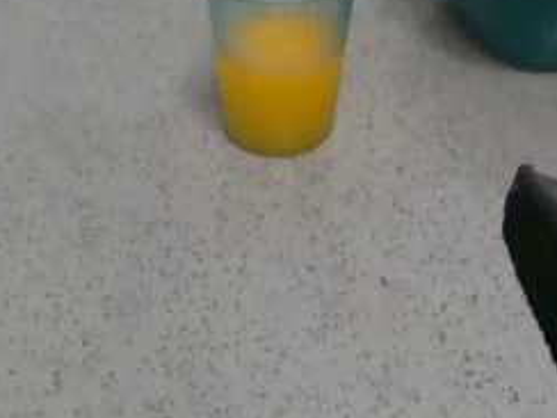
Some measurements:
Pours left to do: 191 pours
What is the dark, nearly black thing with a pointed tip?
Probably a gripper finger
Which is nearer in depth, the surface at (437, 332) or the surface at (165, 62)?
The surface at (437, 332)
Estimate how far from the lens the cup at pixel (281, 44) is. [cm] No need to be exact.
About 40 centimetres
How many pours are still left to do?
There are 191 pours left to do.
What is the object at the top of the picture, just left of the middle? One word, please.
Cup
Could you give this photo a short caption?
A clear cup of orange liquid stands on a speckled pale surface near a teal object.
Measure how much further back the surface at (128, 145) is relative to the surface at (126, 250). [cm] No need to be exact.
About 7 centimetres
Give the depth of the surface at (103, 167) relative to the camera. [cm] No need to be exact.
About 43 centimetres
